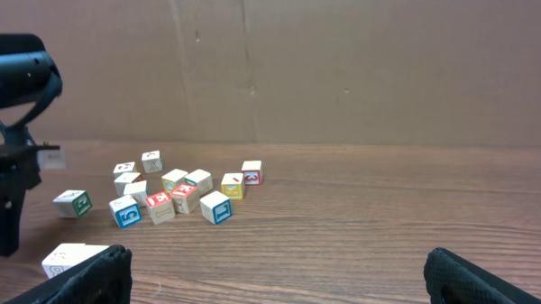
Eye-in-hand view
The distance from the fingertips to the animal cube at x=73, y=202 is 0.448 meters.
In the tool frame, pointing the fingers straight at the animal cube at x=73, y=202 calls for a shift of 0.309 meters to the left and 0.166 meters down.
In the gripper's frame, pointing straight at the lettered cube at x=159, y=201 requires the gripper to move down.
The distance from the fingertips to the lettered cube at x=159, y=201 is 0.356 meters.
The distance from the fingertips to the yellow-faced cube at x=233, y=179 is 0.364 meters.
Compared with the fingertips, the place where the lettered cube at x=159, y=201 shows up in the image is higher.
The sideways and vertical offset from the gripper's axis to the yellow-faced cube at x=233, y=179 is 0.083 meters to the left and 0.149 meters down.
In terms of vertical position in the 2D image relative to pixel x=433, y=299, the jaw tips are further up.
